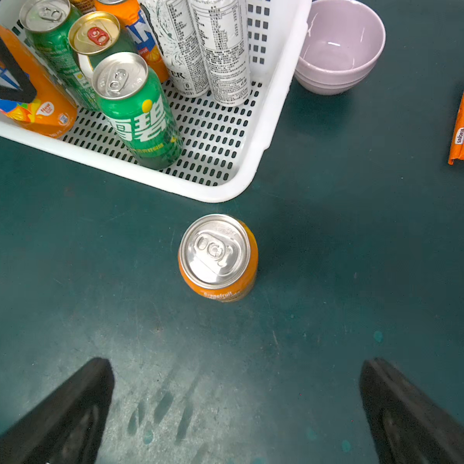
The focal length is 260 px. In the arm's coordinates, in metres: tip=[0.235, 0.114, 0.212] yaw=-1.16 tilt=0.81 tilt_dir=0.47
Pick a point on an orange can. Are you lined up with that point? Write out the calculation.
Orange can: pixel (216, 256)
Spot straight below the gripper: (243, 343)
Offset right in the image ≈ -0.017 m
Offset up in the image ≈ 0.063 m
Image right, in the arm's axes = (cos(yaw), sin(yaw)) = (cos(-1.16), sin(-1.16)) = (0.399, -0.917)
Image up, in the arm's axes = (-sin(yaw), cos(yaw)) = (0.917, 0.399)
Move = offset right * image right + offset up * image up = -0.017 * (0.399, -0.917) + 0.063 * (0.917, 0.399) = (0.051, 0.041) m
Target = tip + move = (0.235, 0.114) + (0.051, 0.041) = (0.286, 0.155) m
Length of the move = sqrt(0.051^2 + 0.041^2) = 0.065 m
Lined up (within 0.02 m)? 0.065 >= 0.02, so no
